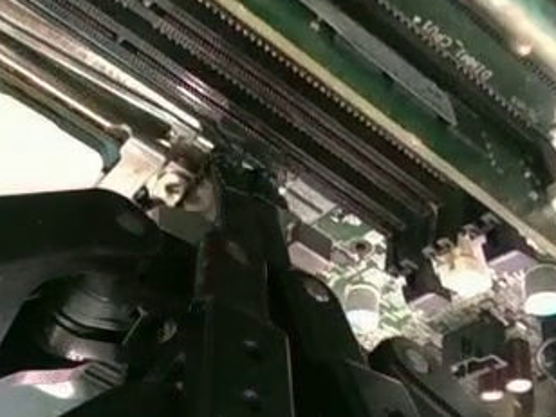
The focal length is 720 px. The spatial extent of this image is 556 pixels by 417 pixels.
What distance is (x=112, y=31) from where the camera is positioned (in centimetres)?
13.2

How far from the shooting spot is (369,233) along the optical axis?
16.6 cm

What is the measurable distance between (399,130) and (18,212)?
0.176 ft

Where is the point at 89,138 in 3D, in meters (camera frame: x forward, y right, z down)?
(0.146, -0.039, -0.015)

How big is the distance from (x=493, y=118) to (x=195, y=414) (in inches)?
3.27

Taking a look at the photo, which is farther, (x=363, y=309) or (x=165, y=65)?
(x=363, y=309)

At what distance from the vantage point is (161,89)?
0.462 feet

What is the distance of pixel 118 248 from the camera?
107 millimetres

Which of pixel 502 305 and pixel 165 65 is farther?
pixel 502 305

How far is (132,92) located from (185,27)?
0.020m

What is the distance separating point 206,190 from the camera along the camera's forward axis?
146 mm

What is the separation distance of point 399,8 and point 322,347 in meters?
0.058

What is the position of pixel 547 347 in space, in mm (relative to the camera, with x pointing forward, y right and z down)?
(171, 61, 32)

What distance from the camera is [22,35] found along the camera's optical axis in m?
0.134

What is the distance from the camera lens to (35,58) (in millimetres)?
137

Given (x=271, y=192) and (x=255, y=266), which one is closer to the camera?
(x=255, y=266)

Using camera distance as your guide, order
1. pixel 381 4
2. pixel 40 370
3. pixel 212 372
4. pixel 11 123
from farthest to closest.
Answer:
pixel 11 123 → pixel 381 4 → pixel 40 370 → pixel 212 372

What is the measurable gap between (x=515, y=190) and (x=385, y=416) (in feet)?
0.150

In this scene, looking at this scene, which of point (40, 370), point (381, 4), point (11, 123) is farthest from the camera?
point (11, 123)

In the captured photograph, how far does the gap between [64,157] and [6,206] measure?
0.055m

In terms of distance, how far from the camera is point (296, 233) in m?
0.163

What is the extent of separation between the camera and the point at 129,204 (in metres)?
0.119

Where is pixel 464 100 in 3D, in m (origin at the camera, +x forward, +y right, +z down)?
(0.131, 0.032, -0.019)
